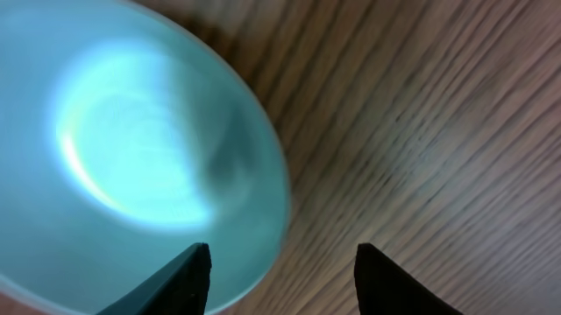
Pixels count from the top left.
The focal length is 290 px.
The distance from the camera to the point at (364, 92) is 0.121m.
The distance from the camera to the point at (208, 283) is 0.096m.
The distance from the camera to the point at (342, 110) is 0.125m.
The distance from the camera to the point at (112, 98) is 0.122m.
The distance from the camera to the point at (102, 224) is 0.140m.
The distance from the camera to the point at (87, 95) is 0.122m.
